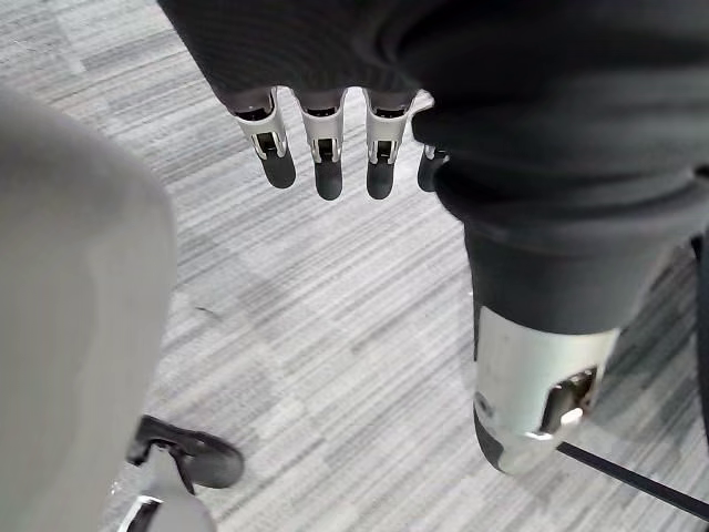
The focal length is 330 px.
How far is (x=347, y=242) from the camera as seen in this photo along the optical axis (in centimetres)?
64.5

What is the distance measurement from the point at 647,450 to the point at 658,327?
0.321 metres

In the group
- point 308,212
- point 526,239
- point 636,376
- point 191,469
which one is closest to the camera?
point 526,239

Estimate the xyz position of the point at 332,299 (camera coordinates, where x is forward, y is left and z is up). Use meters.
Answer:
(0.630, 0.060, -0.045)

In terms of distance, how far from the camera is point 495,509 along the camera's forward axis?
71.4 cm

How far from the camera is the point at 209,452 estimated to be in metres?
0.519

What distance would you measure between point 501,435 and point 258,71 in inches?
4.62

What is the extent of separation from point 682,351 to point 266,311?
3.664ft

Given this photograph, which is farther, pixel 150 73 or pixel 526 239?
pixel 150 73

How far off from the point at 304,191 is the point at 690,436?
1222 millimetres

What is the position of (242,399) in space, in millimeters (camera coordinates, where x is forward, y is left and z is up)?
(564, 206, -208)

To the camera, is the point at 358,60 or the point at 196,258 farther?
the point at 196,258

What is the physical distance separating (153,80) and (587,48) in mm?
706

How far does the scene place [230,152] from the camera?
23.11 inches

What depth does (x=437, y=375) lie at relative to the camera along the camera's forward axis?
694 mm

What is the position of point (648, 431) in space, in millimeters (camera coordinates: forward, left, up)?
(868, -738, -404)

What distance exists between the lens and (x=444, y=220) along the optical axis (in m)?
0.720

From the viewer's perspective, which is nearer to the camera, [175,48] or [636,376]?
[175,48]

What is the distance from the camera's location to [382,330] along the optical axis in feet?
2.168

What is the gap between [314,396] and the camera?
61.1cm

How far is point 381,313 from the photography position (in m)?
0.661

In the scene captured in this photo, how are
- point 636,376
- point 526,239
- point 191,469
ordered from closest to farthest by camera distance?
point 526,239 → point 191,469 → point 636,376

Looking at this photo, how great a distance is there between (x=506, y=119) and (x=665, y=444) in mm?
1235
